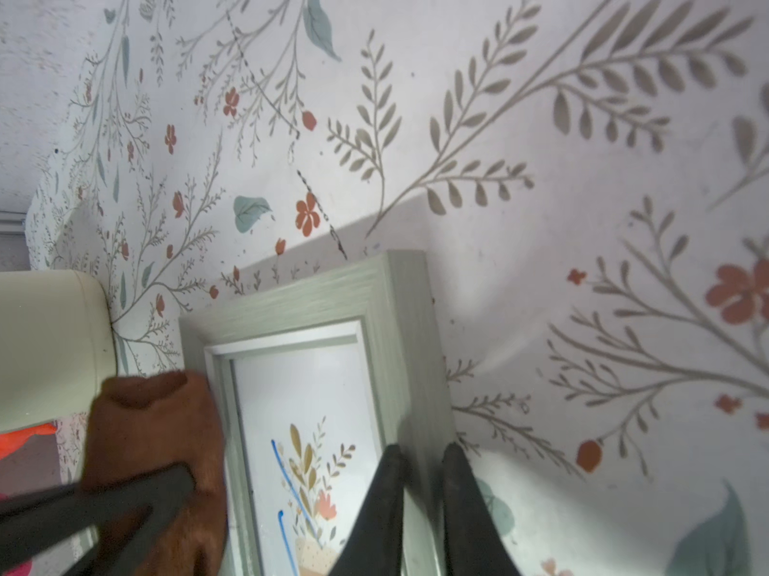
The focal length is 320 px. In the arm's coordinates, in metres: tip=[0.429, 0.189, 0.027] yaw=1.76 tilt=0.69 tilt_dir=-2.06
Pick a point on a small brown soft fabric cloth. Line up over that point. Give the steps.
Small brown soft fabric cloth: pixel (154, 418)
Where the gripper would land: (425, 465)
Gap right in the picture: about -0.116 m
Gap up in the picture: about -0.006 m (measured parallel to the ground, though from here the point appears above the landing spot)
Picture right, in the arm's axes = (cos(yaw), sin(yaw)) = (cos(1.76), sin(1.76)) = (-0.188, 0.982)
Picture up, in the arm's axes = (-sin(yaw), cos(yaw)) = (-0.982, -0.188)
Move = gap right * picture right + gap up * picture up = -0.116 * (-0.188, 0.982) + (-0.006) * (-0.982, -0.188) = (0.028, -0.113) m
Goal = tip + move = (0.429, 0.189) + (0.028, -0.113) = (0.457, 0.076) m
Distance to move = sqrt(0.028^2 + (-0.113)^2) = 0.116 m
Lined up before the move (within 0.02 m)? 0.116 >= 0.02, so no
